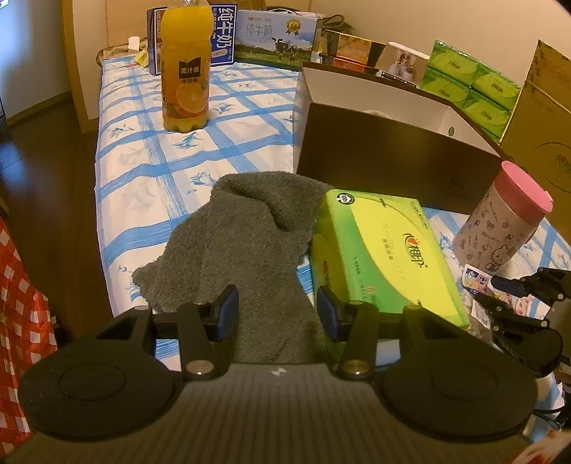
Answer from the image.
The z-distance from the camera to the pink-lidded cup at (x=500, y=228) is 23.0 centimeters.
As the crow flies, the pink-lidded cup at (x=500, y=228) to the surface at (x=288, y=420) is 32.0 centimeters.
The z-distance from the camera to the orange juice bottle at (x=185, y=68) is 34.6 centimeters.
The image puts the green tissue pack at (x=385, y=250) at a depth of 17.7 centimeters.
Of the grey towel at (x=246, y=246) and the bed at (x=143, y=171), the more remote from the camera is the bed.
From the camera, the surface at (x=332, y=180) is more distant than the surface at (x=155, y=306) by 13.8 centimeters.
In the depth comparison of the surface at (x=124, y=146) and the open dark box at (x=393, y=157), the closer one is the open dark box at (x=393, y=157).
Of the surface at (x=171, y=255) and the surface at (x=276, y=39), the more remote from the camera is the surface at (x=276, y=39).
